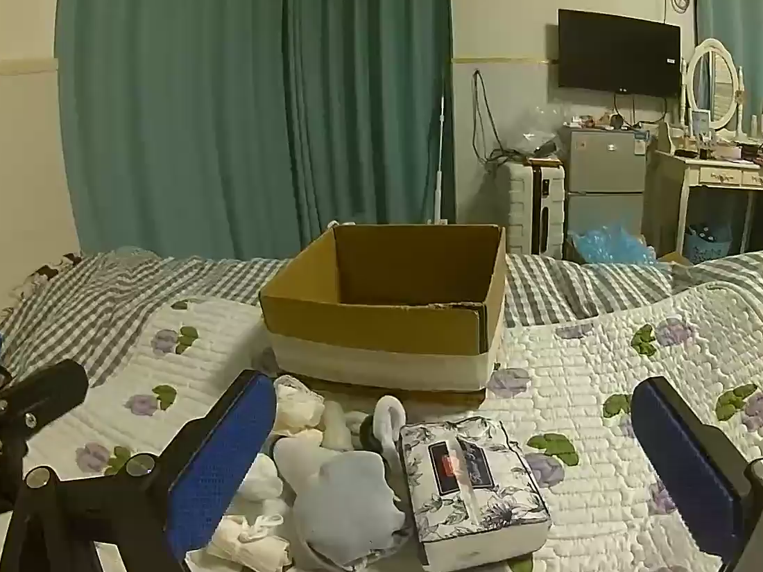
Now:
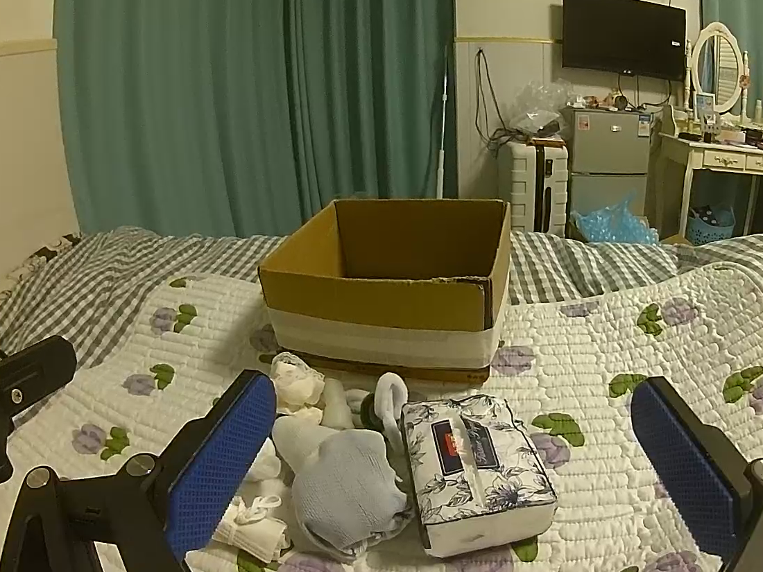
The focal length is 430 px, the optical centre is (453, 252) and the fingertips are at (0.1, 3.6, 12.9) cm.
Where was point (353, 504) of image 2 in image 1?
[353, 522]
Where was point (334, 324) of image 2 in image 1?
[333, 349]
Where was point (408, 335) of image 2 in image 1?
[406, 359]
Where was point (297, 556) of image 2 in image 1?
out of view
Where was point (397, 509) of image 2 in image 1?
[395, 527]
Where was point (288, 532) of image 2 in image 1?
[290, 549]
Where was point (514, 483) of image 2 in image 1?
[508, 502]
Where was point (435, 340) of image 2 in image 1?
[433, 364]
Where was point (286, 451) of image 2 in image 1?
[288, 472]
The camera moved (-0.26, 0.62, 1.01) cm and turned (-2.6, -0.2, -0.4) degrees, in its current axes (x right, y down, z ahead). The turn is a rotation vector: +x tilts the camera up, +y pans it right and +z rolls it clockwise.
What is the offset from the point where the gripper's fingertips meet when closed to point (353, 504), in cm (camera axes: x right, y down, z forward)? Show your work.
In image 1: (353, 522)
Lens distortion: too large to triangulate
Depth by eye ~ 21.9 cm
Right of the camera ~ -6.0 cm
Down from the camera ~ 15.1 cm
From the fingertips = (right, down, depth) - fingertips = (-6.0, 15.1, 21.9) - (0.1, 3.6, 12.9) = (-6.1, 11.5, 9.0) cm
Would the fingertips close on that exact spot? no
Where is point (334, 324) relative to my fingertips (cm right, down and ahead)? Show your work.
In image 1: (333, 349)
Lens distortion: small
Without the rotation = (333, 349) rotated by (2.6, 0.2, 0.4) degrees = (335, 328)
Parallax in y = 328 - 324 = 4 px, too small to triangulate
Depth by eye ~ 36.7 cm
Right of the camera ~ -10.6 cm
Down from the camera ~ 6.4 cm
From the fingertips = (right, down, depth) - fingertips = (-10.6, 6.4, 36.7) - (0.1, 3.6, 12.9) = (-10.7, 2.8, 23.8) cm
Would the fingertips close on that exact spot? no
